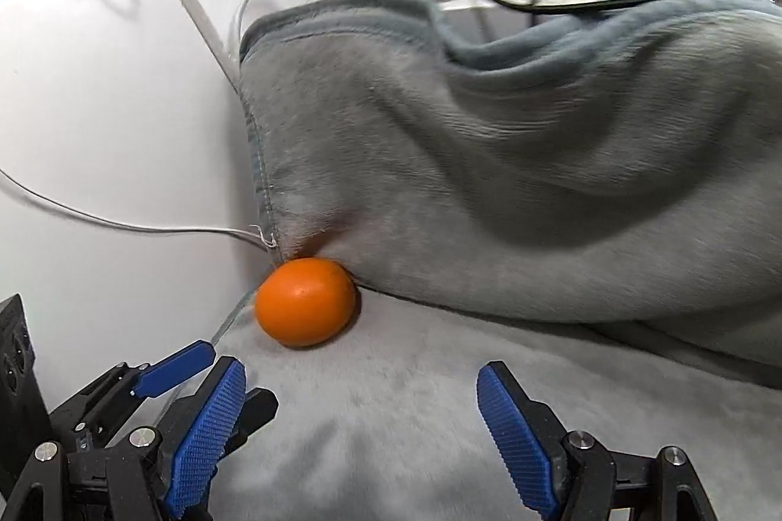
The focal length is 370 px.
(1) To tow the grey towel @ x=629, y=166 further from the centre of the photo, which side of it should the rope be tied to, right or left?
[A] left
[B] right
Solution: B
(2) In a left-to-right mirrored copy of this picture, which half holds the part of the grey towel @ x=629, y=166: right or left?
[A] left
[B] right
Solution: A
